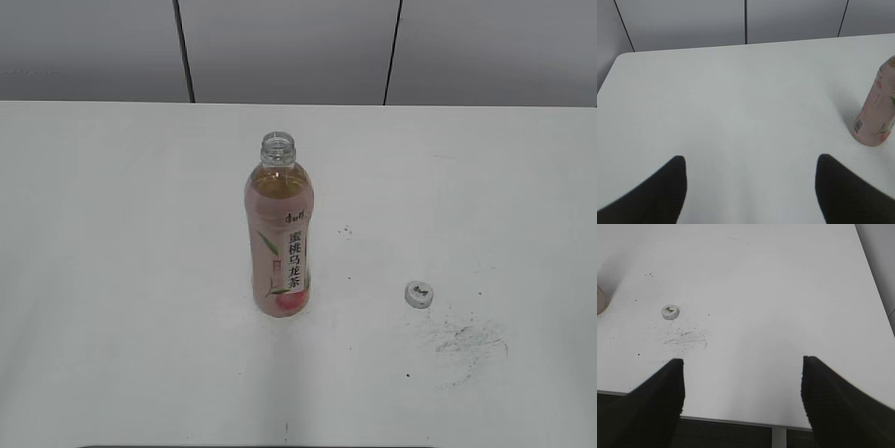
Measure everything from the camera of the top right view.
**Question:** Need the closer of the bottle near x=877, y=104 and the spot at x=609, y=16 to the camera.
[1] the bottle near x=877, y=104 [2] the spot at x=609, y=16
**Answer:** [1]

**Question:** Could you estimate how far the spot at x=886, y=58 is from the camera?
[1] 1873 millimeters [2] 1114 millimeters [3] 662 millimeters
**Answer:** [3]

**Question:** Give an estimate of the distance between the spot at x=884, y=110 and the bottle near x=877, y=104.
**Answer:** 13 millimeters

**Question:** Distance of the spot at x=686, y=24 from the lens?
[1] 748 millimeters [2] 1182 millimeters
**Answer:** [1]

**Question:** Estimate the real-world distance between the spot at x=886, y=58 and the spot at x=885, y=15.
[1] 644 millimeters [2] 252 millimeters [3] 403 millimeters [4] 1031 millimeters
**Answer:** [2]

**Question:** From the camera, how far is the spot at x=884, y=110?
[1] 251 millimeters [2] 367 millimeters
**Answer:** [2]

